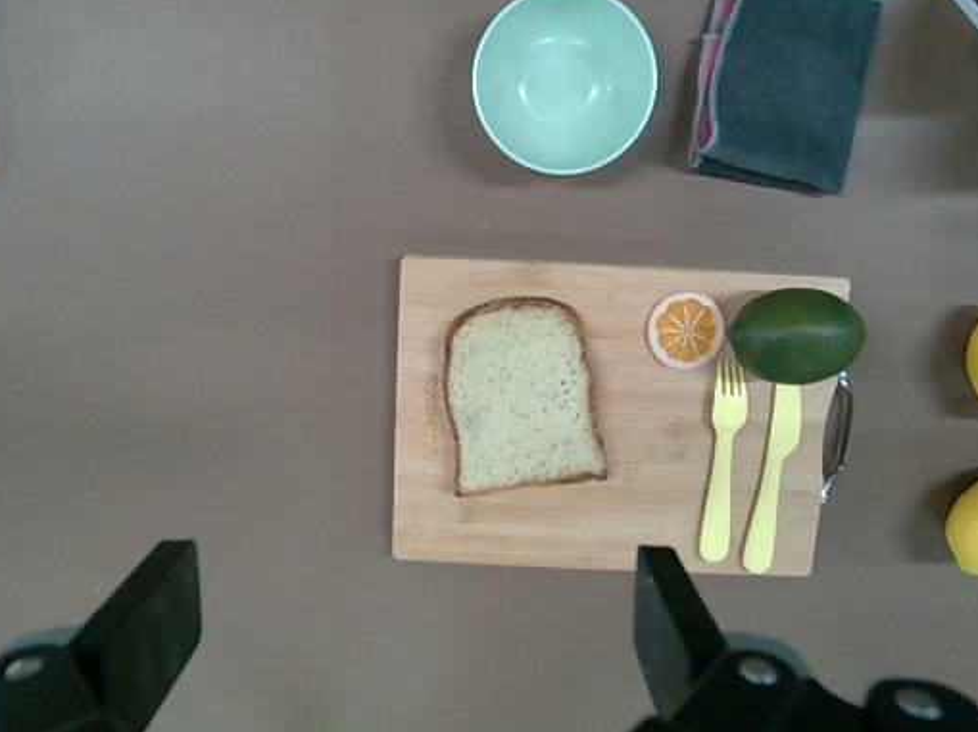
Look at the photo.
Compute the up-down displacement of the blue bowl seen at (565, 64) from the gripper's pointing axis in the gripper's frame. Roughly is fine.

Up: 18 cm

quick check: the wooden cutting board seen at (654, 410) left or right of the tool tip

Right

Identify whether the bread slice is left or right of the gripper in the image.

Right

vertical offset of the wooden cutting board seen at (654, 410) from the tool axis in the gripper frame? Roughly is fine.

Down: 7 cm

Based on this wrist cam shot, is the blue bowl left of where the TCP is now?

Nope

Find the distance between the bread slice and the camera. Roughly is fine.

About 55 cm

